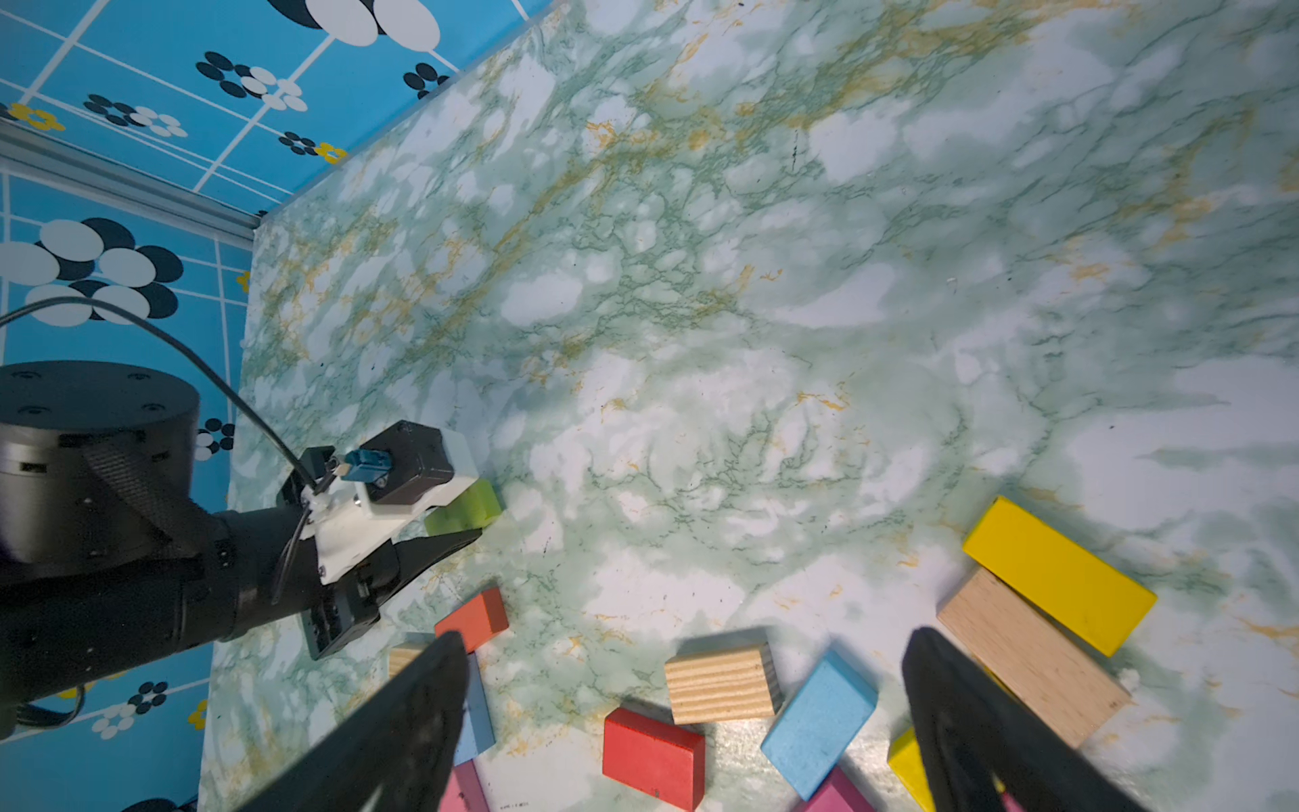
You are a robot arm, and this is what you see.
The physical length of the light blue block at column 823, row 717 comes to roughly 58 mm.
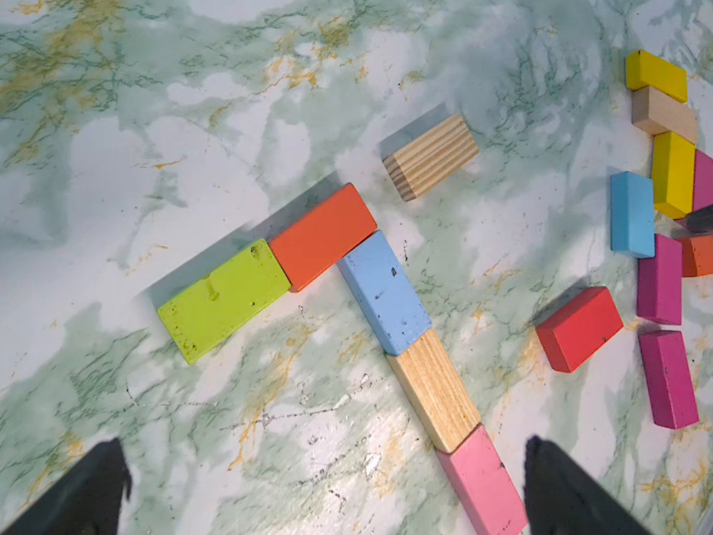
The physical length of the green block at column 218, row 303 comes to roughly 59 mm.
